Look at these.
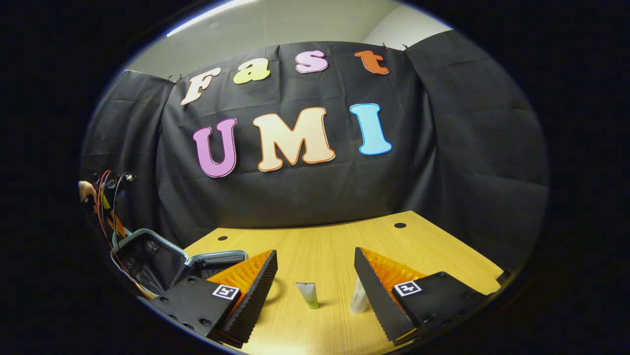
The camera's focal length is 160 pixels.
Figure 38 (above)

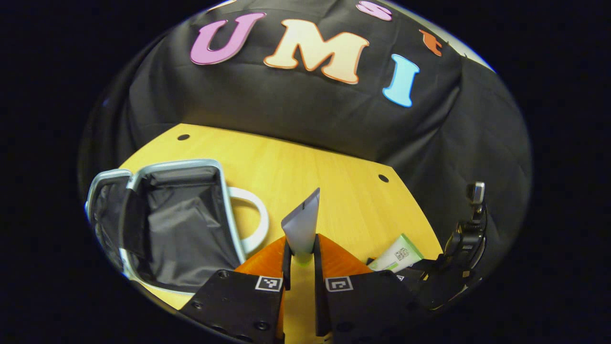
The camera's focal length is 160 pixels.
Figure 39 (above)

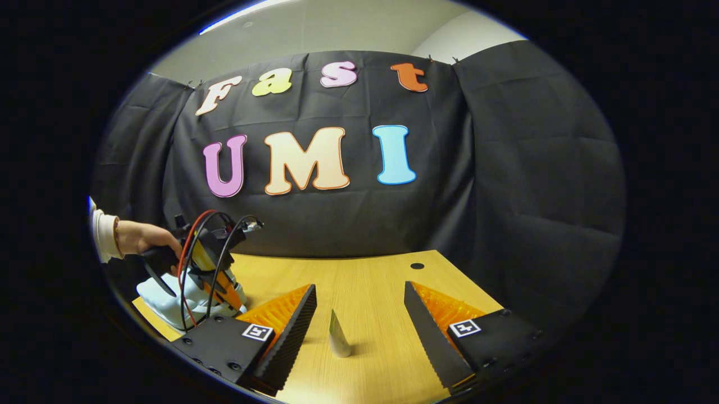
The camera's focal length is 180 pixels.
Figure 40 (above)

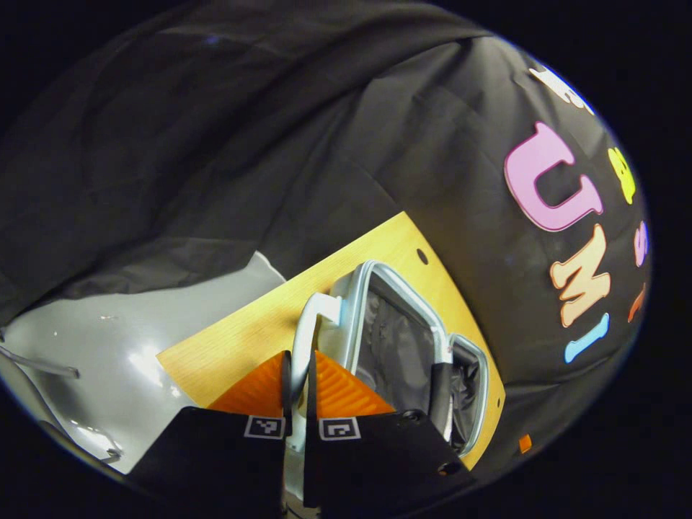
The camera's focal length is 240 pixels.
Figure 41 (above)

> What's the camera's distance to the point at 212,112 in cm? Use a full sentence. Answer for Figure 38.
The photo places the point at 212,112 at a depth of 68.6 centimetres.
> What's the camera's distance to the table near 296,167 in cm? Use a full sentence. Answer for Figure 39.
Seen from the camera, the table near 296,167 lies at a depth of 49.6 centimetres.
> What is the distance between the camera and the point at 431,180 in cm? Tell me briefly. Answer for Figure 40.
The point at 431,180 is at a depth of 74.2 centimetres.
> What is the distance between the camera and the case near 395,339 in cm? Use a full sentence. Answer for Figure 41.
The photo places the case near 395,339 at a depth of 27.3 centimetres.
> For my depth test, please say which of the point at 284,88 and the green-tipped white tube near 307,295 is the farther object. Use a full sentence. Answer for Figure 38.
Between the point at 284,88 and the green-tipped white tube near 307,295, the greater distance from the camera belongs to the point at 284,88.
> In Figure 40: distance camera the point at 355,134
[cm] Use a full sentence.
The photo places the point at 355,134 at a depth of 72.0 centimetres.
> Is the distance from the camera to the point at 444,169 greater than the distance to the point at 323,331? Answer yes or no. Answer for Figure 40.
Yes
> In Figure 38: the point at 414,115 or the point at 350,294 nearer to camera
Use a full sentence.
Comparing how far the point at 414,115 and the point at 350,294 are from the camera, the nearer is the point at 350,294.
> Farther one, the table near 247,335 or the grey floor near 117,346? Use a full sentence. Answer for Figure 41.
When the table near 247,335 and the grey floor near 117,346 are compared by camera distance, the farther is the grey floor.
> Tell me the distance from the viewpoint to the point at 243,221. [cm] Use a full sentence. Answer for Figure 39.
By my estimate, the point at 243,221 is 28.1 centimetres from the camera.
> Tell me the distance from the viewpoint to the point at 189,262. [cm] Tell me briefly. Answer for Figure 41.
The point at 189,262 is at a depth of 68.2 centimetres.
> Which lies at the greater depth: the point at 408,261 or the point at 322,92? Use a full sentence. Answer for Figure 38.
Of the point at 408,261 and the point at 322,92, the one with the larger depth is the point at 322,92.
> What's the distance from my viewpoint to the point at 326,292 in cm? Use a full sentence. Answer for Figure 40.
The photo places the point at 326,292 at a depth of 50.6 centimetres.
